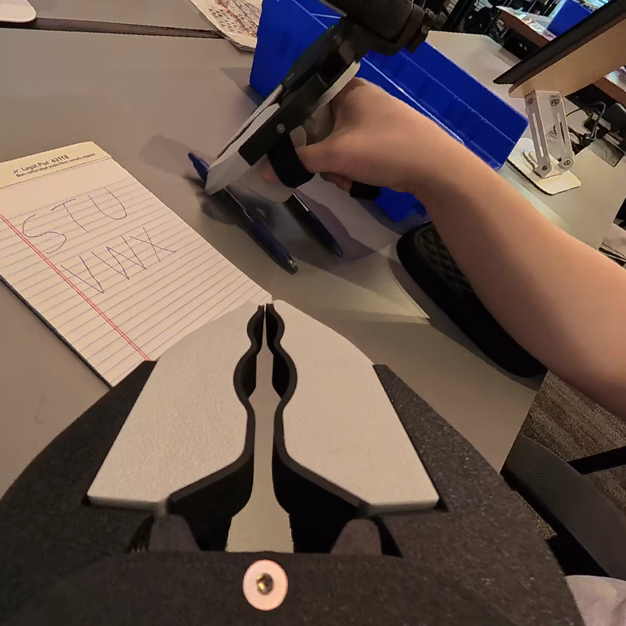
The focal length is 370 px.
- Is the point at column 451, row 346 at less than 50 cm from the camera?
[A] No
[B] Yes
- B
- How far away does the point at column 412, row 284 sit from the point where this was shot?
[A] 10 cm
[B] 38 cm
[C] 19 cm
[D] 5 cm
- B
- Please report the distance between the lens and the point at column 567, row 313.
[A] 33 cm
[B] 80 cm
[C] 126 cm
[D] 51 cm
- A
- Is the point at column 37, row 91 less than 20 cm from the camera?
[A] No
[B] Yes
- A
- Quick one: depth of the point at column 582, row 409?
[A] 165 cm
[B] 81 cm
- A
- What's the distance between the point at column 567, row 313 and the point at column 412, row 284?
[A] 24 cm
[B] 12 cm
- B
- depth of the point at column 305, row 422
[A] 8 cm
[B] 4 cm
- A
